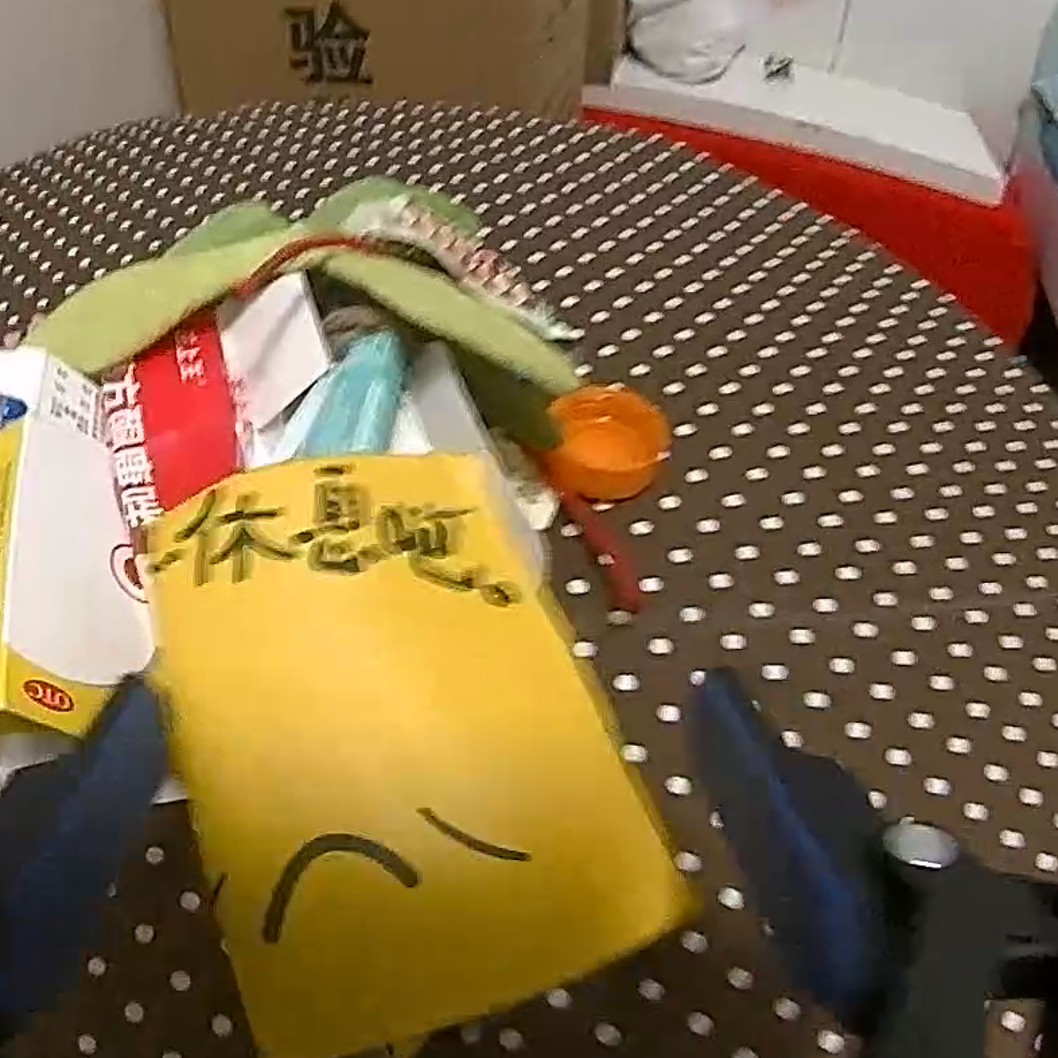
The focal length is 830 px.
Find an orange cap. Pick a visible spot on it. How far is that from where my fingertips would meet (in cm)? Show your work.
Where the fingertips would meet: at (434, 695), depth ≈ 12.9 cm
Orange cap: at (606, 440), depth ≈ 20.1 cm
Ahead = object depth − fingertip depth = 20.1 − 12.9 = 7.2 cm
Right of the fingertips ≈ 4.3 cm
Down from the fingertips ≈ -4.3 cm
Distance = √(ahead² + right² + down²) = √(7.2² + 4.3² + (-4.3)²) = 9.4 cm
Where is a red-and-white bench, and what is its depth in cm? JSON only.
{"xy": [828, 171], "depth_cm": 106.3}
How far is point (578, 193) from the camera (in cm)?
30.2
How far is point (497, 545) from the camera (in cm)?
13.4
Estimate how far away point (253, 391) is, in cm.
18.8
